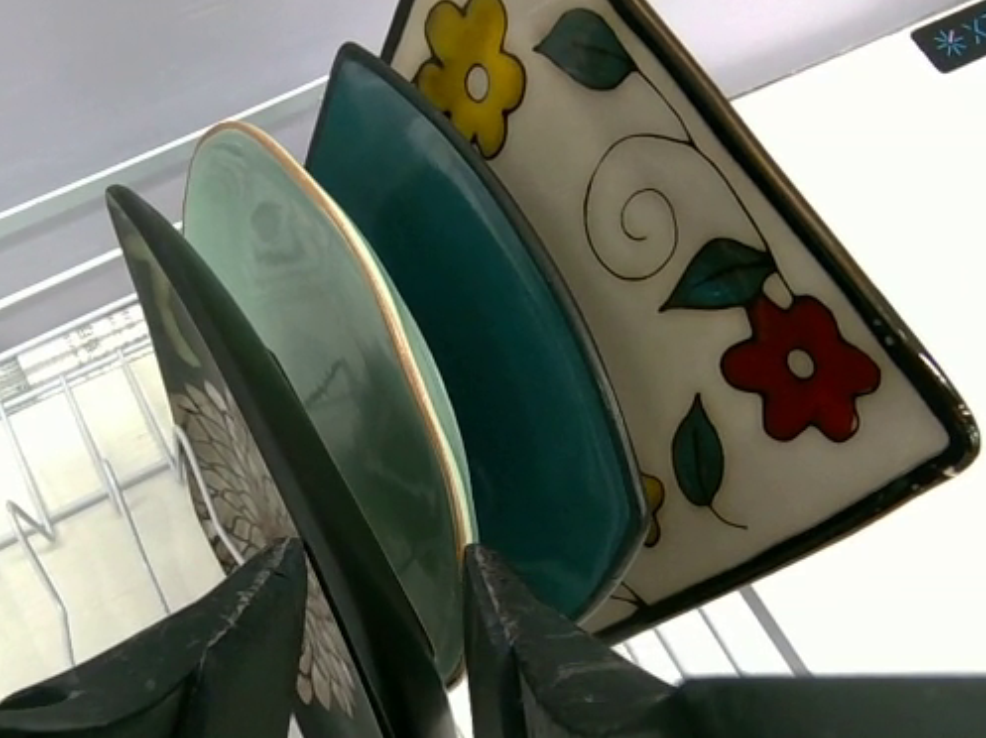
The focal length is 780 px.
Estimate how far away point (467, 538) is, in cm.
17.9
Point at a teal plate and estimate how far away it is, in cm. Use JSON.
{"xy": [558, 502], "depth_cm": 20.6}
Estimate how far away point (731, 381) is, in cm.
20.6
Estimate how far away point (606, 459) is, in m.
0.190
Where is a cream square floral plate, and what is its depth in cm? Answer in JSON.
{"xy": [788, 413], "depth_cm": 19.4}
